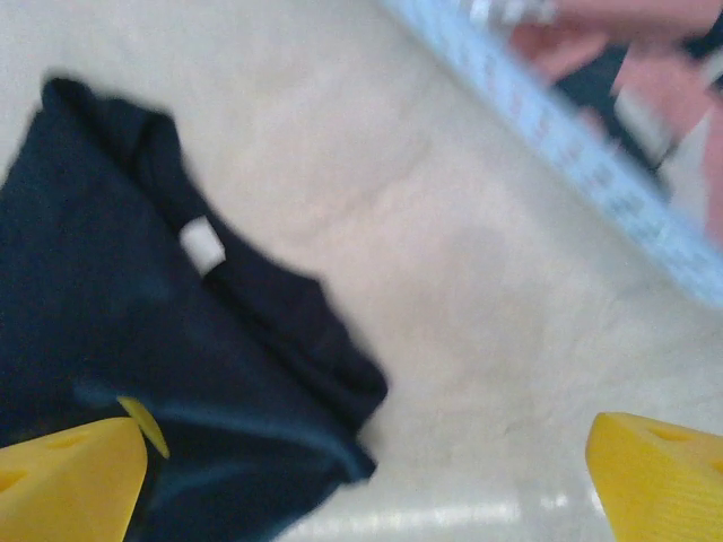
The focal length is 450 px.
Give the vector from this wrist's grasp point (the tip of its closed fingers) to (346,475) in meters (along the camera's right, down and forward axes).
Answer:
(-0.007, 0.071, 0.137)

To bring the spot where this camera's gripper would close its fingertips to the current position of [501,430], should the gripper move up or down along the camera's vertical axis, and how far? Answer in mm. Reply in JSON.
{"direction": "down", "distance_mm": 45}

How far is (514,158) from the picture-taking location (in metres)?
0.216

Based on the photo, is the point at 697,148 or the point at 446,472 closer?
the point at 697,148

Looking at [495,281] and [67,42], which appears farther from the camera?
[67,42]

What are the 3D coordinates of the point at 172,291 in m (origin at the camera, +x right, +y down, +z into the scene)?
(-0.108, 0.011, 0.259)

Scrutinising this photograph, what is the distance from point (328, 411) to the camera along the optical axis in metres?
0.228

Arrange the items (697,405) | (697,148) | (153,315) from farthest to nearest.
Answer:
(153,315), (697,405), (697,148)

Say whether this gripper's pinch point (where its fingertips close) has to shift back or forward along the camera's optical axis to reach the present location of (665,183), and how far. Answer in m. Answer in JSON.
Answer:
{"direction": "forward", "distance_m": 0.065}

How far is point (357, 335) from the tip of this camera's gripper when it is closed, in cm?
14.7

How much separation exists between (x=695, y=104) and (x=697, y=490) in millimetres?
147

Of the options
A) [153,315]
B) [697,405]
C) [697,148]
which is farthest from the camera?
[153,315]

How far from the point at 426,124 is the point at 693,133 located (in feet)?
0.367

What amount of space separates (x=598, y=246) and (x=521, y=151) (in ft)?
0.191

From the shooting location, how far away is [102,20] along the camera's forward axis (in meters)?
0.270

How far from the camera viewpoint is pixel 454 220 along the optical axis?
0.737 feet

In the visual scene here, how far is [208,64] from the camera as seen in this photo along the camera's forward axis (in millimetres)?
254

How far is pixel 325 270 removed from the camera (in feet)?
0.796

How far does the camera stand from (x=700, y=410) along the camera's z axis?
202 millimetres

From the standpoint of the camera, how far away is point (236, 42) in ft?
0.817

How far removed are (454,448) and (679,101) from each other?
0.597ft

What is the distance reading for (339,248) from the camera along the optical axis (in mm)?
240

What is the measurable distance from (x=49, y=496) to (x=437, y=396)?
190 millimetres

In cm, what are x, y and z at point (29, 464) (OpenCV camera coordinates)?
(-5.3, 3.1, 7.1)

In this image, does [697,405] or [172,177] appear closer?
[697,405]

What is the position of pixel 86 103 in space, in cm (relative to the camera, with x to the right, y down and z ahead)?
(-16.7, -10.5, 27.2)

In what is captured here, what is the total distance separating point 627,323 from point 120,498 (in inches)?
8.40
